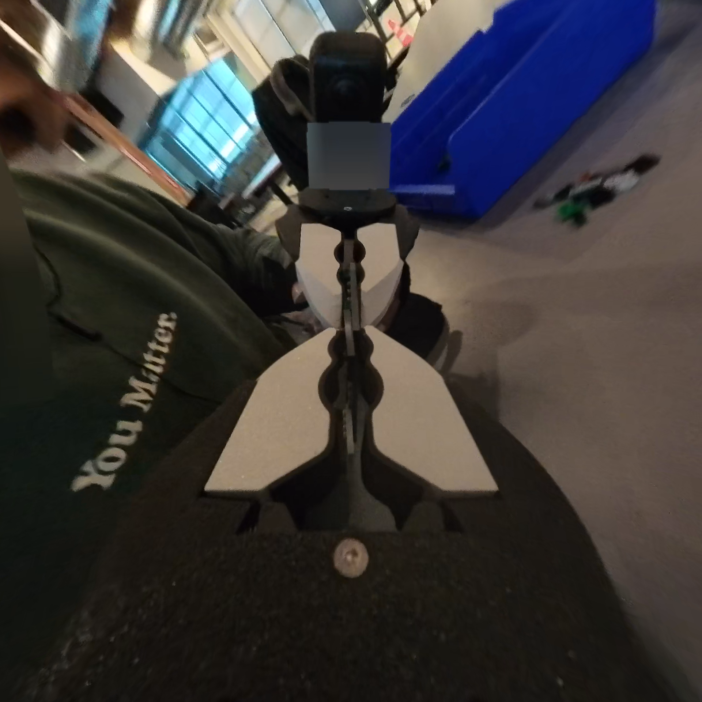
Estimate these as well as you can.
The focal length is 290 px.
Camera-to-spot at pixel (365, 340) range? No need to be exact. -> 12 centimeters
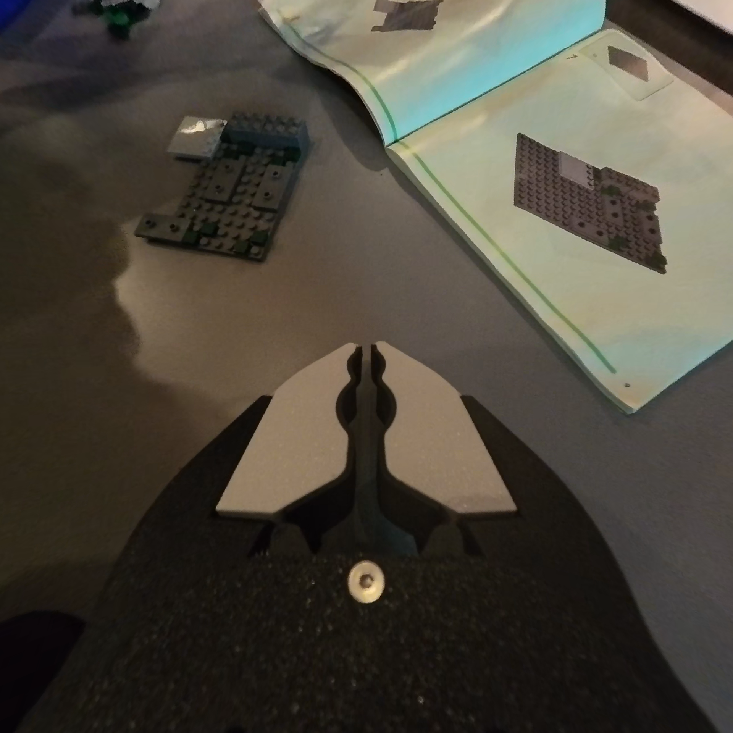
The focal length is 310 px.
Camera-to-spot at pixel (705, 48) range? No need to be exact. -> 20 centimeters
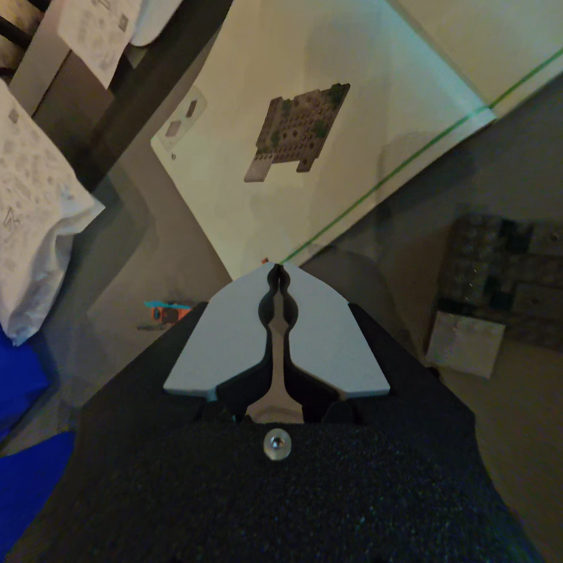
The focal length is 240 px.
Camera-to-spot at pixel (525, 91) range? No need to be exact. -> 12 centimeters
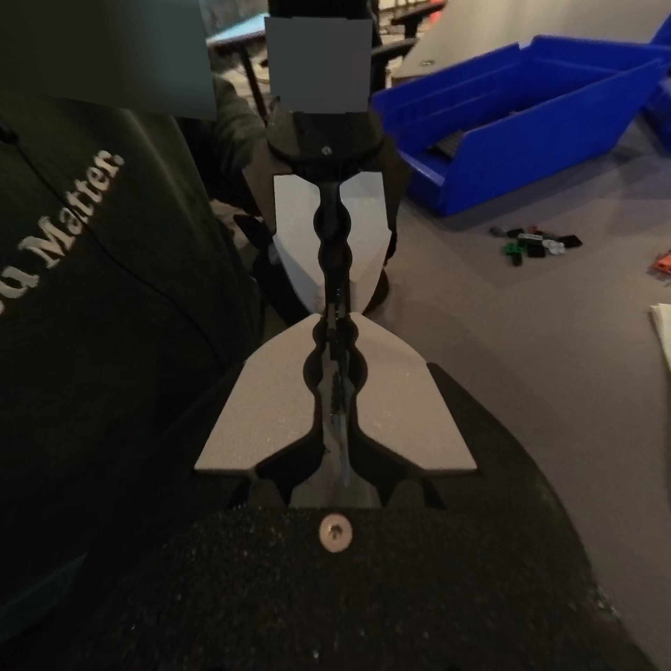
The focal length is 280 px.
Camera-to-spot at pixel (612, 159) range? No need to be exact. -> 38 centimeters
